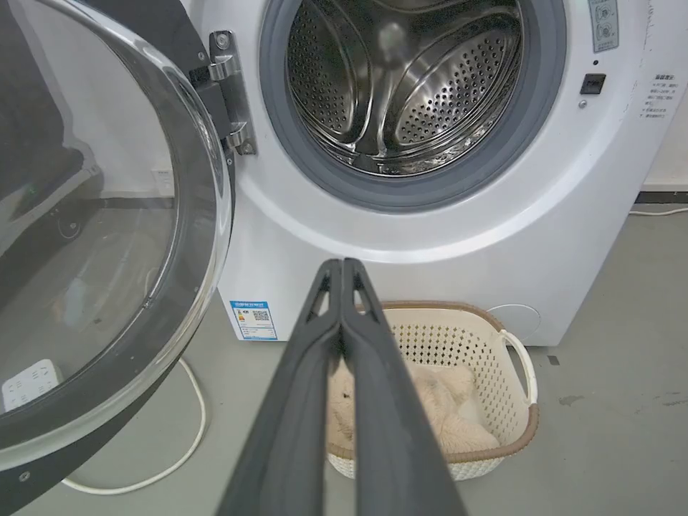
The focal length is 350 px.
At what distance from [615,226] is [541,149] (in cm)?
15.8

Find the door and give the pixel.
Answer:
[39,216]

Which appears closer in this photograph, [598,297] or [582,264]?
[582,264]

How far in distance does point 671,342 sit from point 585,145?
52.4 cm

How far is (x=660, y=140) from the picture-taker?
38.3 centimetres

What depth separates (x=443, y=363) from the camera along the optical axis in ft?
2.02

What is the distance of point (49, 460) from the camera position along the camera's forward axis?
0.29 meters

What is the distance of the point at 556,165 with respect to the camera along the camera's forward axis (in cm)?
43.2

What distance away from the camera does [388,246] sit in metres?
0.53

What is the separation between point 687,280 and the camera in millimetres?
775

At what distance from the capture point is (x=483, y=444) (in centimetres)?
45.1

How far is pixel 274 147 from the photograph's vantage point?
1.480 ft

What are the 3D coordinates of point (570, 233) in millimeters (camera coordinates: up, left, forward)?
(34, -311, 474)

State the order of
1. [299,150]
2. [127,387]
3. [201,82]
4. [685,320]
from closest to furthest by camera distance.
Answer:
[127,387]
[201,82]
[299,150]
[685,320]

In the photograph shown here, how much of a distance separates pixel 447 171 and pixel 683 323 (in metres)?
0.65

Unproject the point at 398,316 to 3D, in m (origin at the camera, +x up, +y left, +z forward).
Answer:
(-0.098, -0.088, 0.584)

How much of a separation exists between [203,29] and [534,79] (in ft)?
1.21

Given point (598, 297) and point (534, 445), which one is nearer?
point (534, 445)
